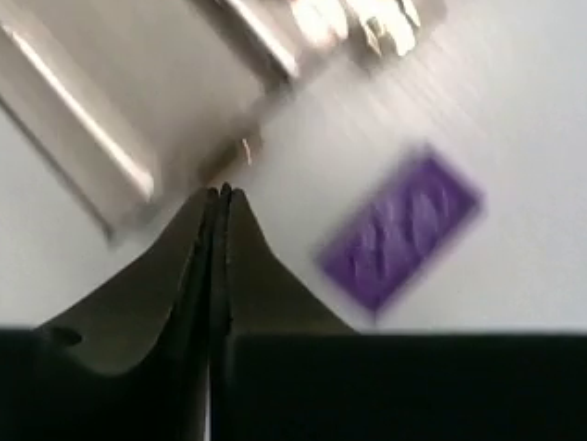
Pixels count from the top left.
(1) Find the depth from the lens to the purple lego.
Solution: Around 275 mm.
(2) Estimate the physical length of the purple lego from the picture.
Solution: It comes to about 61 mm.
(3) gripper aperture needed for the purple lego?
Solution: Maybe 30 mm.
